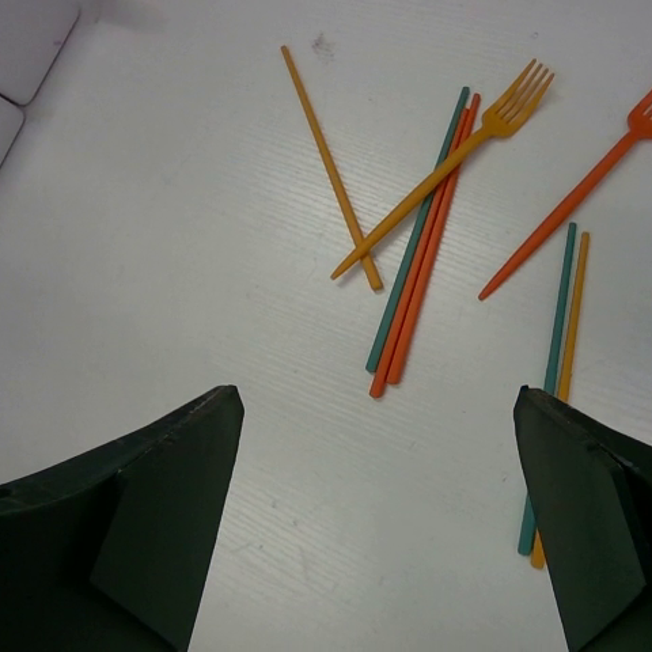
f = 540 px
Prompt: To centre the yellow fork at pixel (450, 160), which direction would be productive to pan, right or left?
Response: Right

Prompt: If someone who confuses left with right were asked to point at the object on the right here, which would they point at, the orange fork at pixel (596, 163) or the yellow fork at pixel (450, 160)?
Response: The yellow fork

